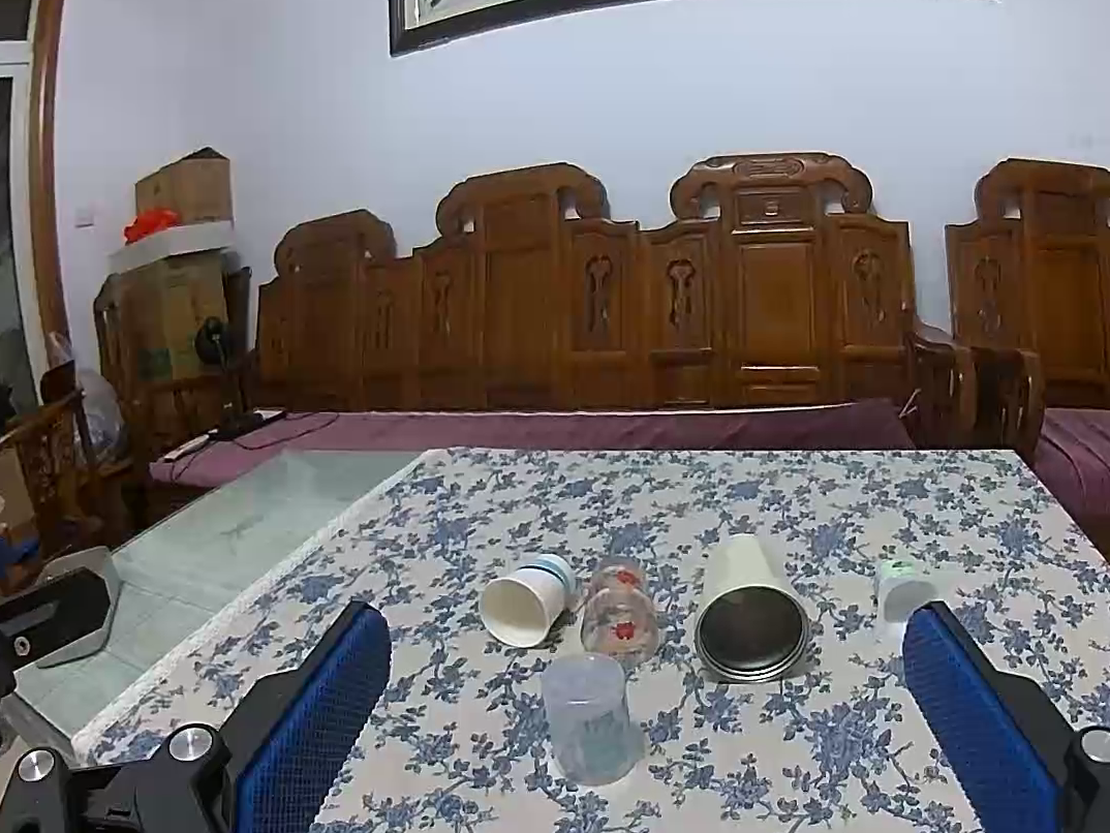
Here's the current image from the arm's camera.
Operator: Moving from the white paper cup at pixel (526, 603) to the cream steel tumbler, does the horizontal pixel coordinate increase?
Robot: yes
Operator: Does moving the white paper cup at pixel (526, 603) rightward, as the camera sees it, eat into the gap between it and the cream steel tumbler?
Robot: yes
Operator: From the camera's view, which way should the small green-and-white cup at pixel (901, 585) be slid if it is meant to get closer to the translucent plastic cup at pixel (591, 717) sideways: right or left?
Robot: left
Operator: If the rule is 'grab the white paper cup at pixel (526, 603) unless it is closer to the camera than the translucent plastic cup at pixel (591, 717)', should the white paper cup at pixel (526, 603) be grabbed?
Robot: yes
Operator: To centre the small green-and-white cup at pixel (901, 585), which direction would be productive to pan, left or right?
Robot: right
